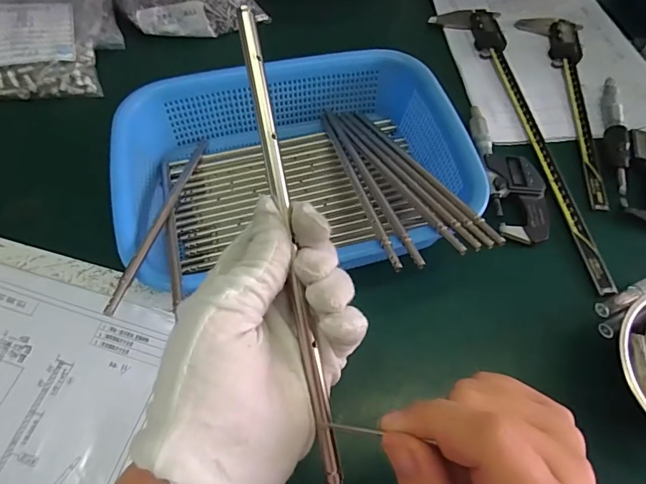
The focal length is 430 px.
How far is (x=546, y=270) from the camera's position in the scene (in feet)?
1.280

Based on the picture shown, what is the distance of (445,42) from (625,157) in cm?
23.8

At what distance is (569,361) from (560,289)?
2.40 inches

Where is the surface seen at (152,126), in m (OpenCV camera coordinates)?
(-0.153, -0.104, 0.391)

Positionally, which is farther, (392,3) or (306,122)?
(392,3)

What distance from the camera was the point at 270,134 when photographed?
18.6 centimetres

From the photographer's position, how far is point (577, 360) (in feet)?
1.196

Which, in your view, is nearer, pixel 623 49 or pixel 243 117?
pixel 243 117

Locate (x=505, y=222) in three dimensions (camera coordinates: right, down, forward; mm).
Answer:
(167, -18, 399)

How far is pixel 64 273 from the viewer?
37.1cm

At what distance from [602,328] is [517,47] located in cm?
33.8

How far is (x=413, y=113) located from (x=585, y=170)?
18.4 cm

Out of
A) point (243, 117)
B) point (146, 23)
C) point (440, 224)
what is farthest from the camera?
point (146, 23)

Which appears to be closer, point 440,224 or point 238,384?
point 238,384

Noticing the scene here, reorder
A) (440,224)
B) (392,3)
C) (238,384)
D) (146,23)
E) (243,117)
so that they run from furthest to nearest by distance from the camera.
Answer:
(392,3), (146,23), (243,117), (440,224), (238,384)

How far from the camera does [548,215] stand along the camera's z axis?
0.406 meters

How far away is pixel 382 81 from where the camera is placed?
43.4 cm

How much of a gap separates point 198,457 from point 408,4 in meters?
0.614

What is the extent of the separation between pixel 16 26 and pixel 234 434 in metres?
0.496

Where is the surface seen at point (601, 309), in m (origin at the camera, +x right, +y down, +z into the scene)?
(0.237, 0.057, 0.369)

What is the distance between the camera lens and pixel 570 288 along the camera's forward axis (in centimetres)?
38.3

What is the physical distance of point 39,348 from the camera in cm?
34.0

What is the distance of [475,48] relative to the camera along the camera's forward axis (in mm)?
514
